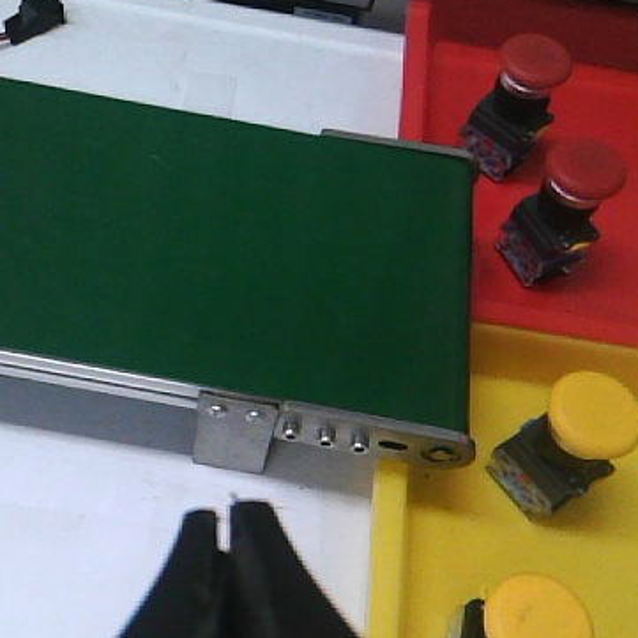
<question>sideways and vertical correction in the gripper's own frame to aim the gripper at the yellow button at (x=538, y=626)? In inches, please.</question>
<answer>To center the yellow button at (x=538, y=626) on the tool axis, the gripper moves 4.2 in right and 5.1 in down.</answer>
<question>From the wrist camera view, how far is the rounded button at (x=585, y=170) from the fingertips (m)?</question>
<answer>The fingertips are 0.360 m from the rounded button at (x=585, y=170).</answer>
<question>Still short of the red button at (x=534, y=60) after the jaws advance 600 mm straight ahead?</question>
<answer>no</answer>
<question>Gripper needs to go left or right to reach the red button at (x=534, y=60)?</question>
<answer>That's right.</answer>
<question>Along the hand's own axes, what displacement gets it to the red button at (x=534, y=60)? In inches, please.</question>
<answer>Measured from the fingertips in gripper coordinates, the red button at (x=534, y=60) lies 6.1 in right, 1.8 in up and 14.9 in forward.</answer>
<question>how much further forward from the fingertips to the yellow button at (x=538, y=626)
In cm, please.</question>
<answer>It's 15.2 cm.</answer>
